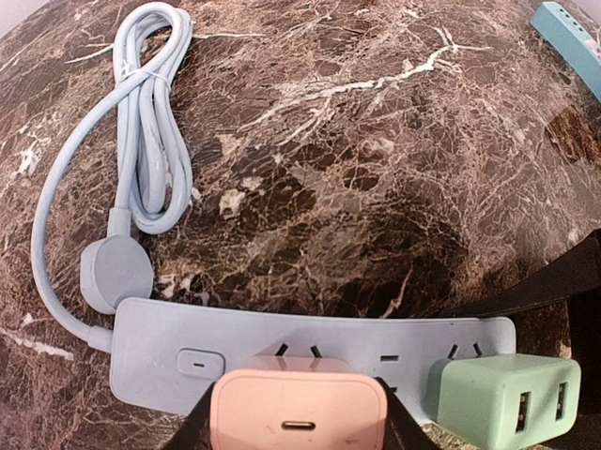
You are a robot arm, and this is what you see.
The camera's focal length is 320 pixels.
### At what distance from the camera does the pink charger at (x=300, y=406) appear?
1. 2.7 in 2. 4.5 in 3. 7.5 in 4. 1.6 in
1

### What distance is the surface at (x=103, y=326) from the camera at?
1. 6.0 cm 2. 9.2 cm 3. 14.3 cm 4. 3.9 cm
3

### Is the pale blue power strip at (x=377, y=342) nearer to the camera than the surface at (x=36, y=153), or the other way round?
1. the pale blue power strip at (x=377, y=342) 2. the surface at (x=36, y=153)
1

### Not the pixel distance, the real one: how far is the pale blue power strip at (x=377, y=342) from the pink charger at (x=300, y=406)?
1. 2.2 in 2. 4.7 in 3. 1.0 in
1

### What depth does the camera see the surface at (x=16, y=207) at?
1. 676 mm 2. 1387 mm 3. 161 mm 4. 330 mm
3

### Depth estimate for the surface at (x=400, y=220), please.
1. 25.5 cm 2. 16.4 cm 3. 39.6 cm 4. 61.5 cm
2

